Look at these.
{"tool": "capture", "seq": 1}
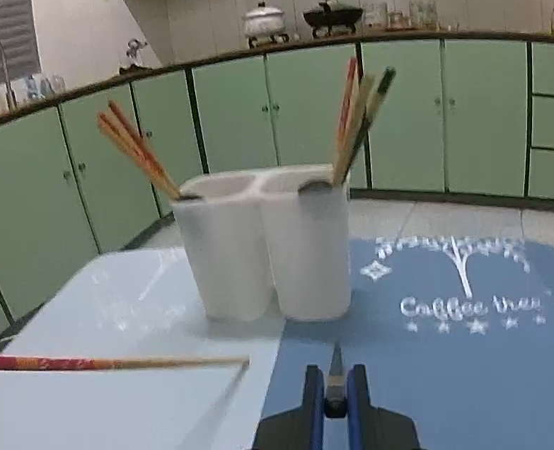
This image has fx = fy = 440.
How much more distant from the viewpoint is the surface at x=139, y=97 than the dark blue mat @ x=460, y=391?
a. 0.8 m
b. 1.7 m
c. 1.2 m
b. 1.7 m
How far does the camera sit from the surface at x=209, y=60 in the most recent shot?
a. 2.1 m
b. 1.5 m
a. 2.1 m
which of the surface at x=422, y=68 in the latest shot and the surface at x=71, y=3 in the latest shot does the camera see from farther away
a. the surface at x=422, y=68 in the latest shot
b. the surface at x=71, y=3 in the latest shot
b. the surface at x=71, y=3 in the latest shot
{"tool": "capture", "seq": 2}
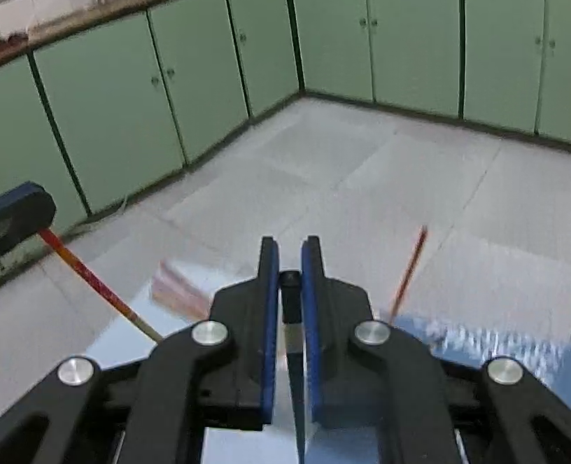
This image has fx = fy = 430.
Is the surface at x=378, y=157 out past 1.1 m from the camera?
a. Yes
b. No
a. Yes
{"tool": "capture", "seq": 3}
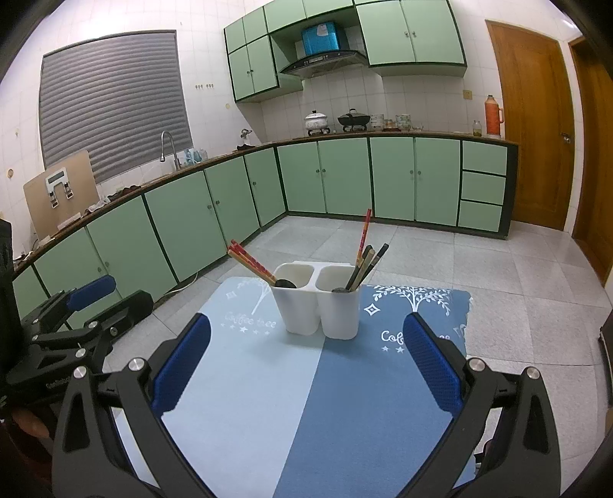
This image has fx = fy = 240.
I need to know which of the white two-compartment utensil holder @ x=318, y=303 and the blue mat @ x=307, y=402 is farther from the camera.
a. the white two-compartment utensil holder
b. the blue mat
a. the white two-compartment utensil holder
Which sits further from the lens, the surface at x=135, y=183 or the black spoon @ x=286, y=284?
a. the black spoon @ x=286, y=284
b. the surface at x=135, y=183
b. the surface at x=135, y=183
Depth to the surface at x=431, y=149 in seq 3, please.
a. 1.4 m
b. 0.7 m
a. 1.4 m
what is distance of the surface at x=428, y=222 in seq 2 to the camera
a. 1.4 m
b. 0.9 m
a. 1.4 m
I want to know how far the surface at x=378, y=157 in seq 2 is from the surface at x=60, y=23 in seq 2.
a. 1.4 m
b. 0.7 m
a. 1.4 m
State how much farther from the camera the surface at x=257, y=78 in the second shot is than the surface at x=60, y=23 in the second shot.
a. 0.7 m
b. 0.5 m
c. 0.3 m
a. 0.7 m
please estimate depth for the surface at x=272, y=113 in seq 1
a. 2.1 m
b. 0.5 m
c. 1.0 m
a. 2.1 m
